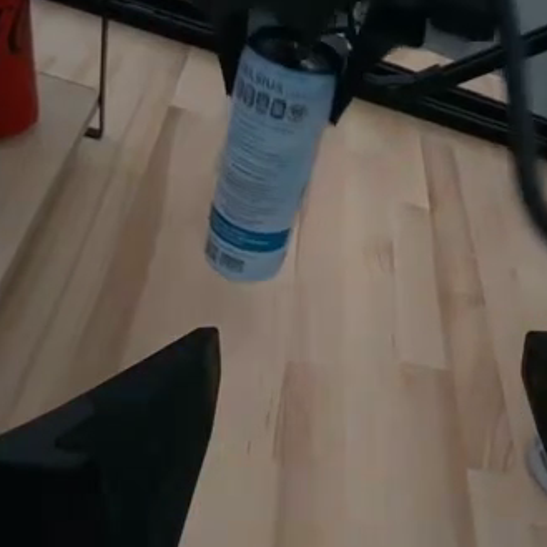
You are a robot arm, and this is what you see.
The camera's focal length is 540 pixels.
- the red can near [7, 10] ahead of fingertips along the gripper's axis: 24.4 cm
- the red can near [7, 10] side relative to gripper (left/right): left
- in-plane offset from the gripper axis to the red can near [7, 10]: 20.3 cm left and 8.9 cm up
